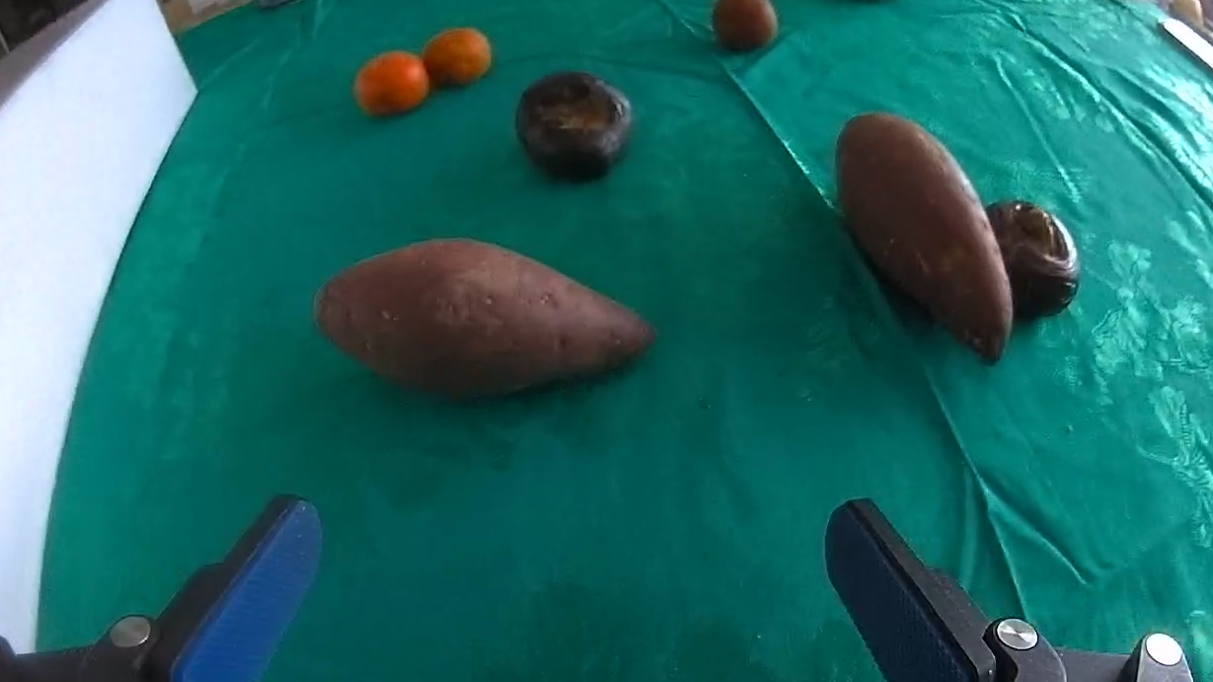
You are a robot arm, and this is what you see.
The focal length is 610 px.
The distance between the lens and the sweet potato at (454,318) is 5.4 in.
Going straight from the dark fruit at (574,121) to the sweet potato at (454,318) covers 3.9 in.
The longest measurement of the sweet potato at (454,318) is around 3.1 in.
